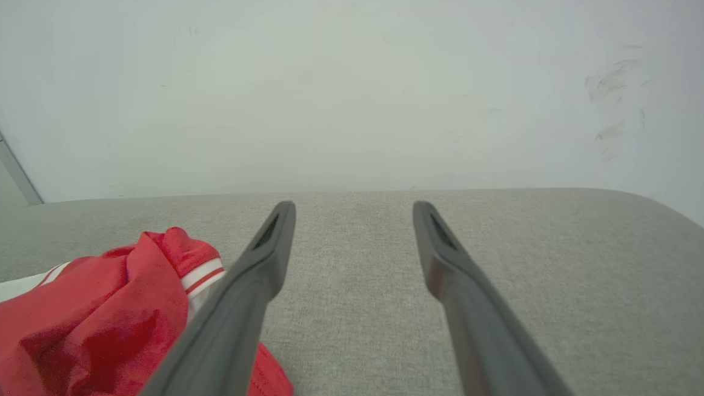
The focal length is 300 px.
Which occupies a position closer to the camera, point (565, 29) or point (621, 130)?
point (565, 29)

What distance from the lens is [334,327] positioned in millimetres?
221

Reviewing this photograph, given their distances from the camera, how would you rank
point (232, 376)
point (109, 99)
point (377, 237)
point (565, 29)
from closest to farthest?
point (232, 376) < point (377, 237) < point (565, 29) < point (109, 99)

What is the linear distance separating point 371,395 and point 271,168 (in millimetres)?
540

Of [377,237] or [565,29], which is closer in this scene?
[377,237]

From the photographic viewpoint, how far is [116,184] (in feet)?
2.419

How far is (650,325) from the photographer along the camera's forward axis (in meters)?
0.206

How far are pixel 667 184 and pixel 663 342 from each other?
547mm

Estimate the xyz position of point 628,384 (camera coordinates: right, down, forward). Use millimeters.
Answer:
(172, 116, 173)

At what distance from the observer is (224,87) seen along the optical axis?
580mm

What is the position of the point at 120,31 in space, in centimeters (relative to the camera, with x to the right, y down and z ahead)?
(-46.0, -33.2, 55.4)

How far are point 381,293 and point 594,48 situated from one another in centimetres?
54.2

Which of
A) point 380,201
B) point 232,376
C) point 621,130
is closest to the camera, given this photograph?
point 232,376

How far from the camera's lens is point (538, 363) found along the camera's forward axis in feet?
0.178

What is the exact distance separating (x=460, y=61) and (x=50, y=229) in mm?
694

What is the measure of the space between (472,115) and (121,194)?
862mm

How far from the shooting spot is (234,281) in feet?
0.246

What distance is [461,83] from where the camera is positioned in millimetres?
518

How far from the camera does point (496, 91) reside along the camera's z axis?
0.515 m

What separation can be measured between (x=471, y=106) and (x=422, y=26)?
0.164 m

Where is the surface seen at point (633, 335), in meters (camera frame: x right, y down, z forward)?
(0.201, 0.098, 0.200)

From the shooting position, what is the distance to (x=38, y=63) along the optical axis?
1.984ft

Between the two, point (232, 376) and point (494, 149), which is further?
point (494, 149)
